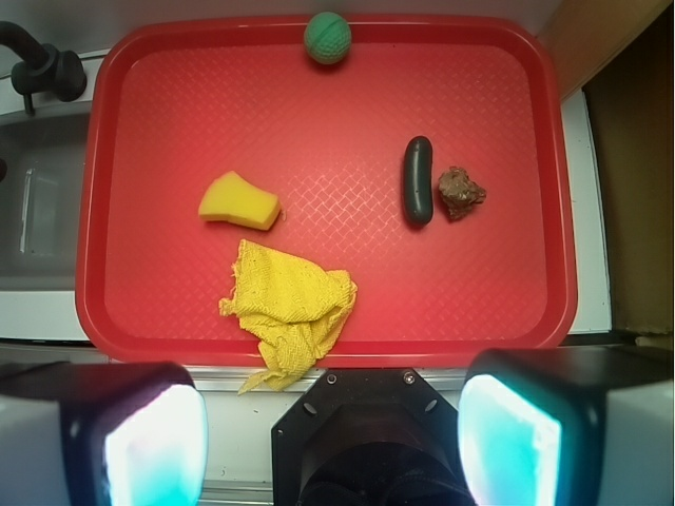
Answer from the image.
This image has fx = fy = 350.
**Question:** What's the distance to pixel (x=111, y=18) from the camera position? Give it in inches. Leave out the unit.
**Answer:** 12.0

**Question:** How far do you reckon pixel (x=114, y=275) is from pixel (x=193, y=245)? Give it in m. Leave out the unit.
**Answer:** 0.077

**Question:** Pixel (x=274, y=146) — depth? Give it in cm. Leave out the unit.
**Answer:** 31.0

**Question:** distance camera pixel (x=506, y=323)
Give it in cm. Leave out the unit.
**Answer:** 28.8

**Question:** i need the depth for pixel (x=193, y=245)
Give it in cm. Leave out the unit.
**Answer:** 30.3

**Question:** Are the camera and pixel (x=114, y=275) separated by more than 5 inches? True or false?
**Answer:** True

